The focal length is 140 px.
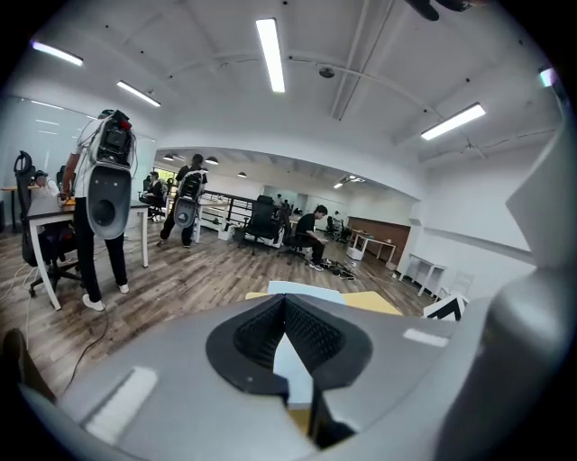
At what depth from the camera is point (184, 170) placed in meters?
1.97

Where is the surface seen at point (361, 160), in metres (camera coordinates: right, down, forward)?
(1.815, -1.587, 2.790)

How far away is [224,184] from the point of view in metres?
5.32

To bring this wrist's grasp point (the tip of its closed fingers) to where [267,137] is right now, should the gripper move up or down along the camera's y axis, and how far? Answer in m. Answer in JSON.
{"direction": "up", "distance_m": 2.207}

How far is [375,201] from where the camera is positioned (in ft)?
16.61

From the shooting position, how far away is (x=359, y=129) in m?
2.65

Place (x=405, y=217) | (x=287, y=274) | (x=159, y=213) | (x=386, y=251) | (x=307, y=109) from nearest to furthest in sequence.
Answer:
(x=287, y=274) → (x=307, y=109) → (x=159, y=213) → (x=405, y=217) → (x=386, y=251)

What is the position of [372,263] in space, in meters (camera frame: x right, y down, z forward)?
(2.818, 1.154, 3.826)

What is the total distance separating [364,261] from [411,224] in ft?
6.20

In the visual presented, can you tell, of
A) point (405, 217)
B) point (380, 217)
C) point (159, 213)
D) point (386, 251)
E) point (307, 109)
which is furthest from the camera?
point (380, 217)

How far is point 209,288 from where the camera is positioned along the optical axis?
1325 mm

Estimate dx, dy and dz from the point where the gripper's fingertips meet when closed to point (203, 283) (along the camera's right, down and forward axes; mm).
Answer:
(-946, 594, 1263)

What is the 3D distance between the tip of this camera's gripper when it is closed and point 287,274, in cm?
213.3

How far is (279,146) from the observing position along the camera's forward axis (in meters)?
2.90

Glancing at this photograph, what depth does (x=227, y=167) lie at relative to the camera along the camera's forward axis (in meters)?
5.17

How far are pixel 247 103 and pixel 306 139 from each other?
6.174 ft

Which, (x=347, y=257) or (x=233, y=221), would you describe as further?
(x=347, y=257)

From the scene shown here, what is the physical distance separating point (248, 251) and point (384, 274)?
348.8cm

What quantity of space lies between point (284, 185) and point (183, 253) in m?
4.19

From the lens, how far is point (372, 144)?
269.3 cm

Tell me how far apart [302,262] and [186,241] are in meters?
2.23

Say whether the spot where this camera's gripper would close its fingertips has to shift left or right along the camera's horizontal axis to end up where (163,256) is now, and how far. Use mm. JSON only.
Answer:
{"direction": "left", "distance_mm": 1762}

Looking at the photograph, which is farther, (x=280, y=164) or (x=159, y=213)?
(x=280, y=164)

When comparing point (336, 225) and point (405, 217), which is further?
point (336, 225)

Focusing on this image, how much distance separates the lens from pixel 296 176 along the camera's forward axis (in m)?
5.06

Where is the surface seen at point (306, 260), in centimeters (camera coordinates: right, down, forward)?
(47.0, 70.0, 277.9)

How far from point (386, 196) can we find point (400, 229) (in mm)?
1618
